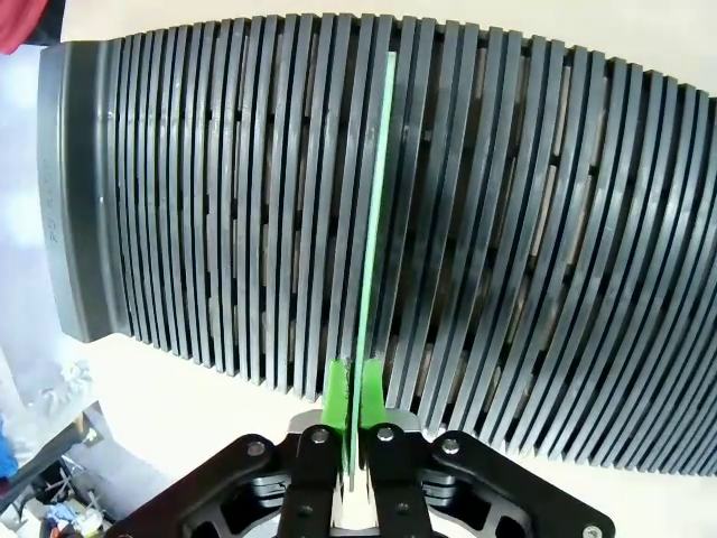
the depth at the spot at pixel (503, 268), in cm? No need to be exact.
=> I'd estimate 15 centimeters.
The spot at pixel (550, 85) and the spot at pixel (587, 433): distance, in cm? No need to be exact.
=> My estimate is 15 centimeters.
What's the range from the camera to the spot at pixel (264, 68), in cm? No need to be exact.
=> 15 centimeters.
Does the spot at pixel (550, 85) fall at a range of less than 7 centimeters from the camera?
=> Nope.
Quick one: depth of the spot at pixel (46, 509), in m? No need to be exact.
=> Around 1.69 meters.
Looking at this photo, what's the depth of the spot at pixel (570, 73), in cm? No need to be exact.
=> Close to 12 centimeters.
